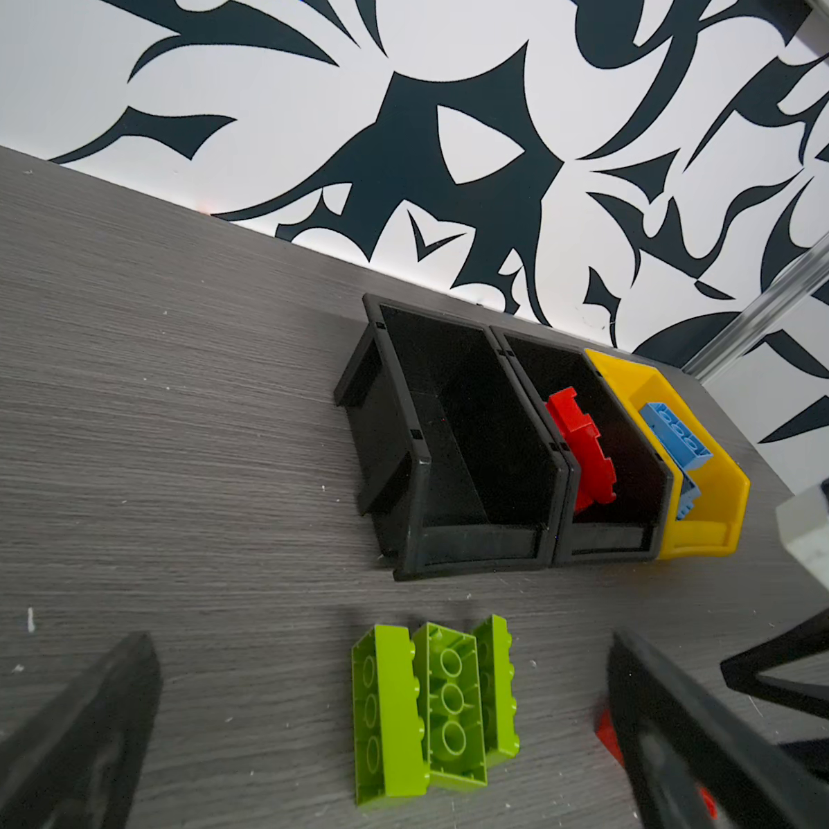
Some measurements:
A puck slides from the yellow bin at (704, 535) horizontally toward the left border of the image. Will it go over the image's central vertical line?
(a) no
(b) yes
b
Suppose the lime green lego at (492, 633) were carried across to the other side of the gripper. Would the gripper then be to the left of it, as the camera sees it?
(a) yes
(b) no
b
